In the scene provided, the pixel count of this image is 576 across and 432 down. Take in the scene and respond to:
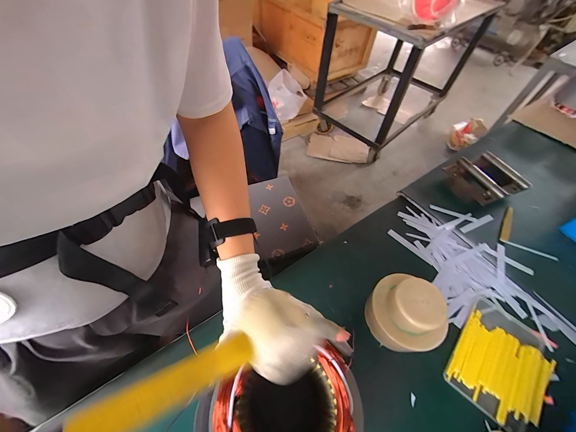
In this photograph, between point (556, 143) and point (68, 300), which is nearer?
point (68, 300)

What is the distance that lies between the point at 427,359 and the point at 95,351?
1.676 ft

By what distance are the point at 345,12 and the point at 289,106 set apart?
2.019ft

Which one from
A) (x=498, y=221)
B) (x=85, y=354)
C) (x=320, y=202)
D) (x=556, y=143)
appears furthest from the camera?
(x=320, y=202)

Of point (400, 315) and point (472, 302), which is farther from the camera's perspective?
point (472, 302)

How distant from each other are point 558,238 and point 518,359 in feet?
1.150

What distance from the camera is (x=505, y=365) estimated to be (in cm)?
40.9

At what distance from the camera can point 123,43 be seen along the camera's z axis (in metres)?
0.168

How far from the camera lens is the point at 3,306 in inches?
8.64

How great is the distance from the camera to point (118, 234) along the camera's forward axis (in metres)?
0.270

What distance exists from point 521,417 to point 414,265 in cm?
26.9

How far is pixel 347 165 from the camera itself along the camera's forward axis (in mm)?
1846

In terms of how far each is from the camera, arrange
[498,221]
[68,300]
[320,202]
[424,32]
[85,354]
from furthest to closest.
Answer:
[320,202] → [424,32] → [498,221] → [85,354] → [68,300]

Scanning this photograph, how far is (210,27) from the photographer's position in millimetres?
228

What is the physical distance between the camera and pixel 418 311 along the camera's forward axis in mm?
337

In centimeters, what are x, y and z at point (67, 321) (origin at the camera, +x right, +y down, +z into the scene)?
(-24.1, 11.5, 26.5)

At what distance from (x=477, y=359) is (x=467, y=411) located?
0.272 feet

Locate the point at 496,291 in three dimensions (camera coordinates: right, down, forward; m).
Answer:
(0.424, 0.153, 0.492)

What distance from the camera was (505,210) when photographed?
24.02 inches

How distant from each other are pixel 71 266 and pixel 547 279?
0.814 metres

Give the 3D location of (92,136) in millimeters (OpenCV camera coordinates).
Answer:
(-136, -55, 168)

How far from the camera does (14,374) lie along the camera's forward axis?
0.262 m

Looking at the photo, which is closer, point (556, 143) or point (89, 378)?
point (89, 378)
